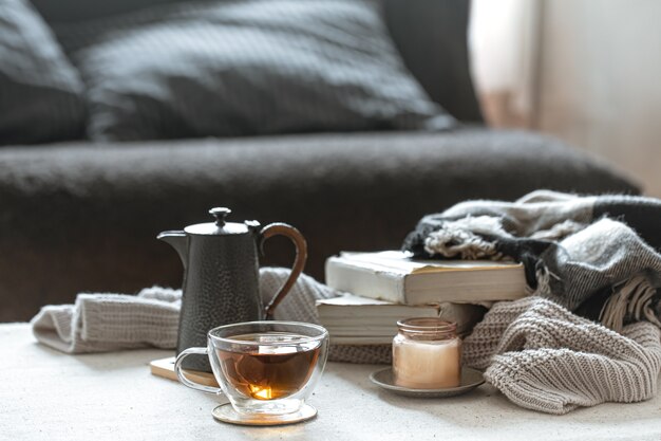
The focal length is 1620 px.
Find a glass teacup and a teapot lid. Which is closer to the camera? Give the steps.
Glass teacup: at (263, 364), depth ≈ 154.1 cm
Teapot lid: at (221, 225), depth ≈ 171.1 cm
Compare the depths: 154.1 < 171.1
Closer: glass teacup
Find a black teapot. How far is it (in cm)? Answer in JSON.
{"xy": [225, 277], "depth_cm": 169.4}
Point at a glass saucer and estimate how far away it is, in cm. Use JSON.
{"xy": [445, 392], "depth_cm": 163.2}
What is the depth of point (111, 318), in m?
1.849
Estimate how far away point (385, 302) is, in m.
1.755
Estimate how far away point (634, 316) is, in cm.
177.7
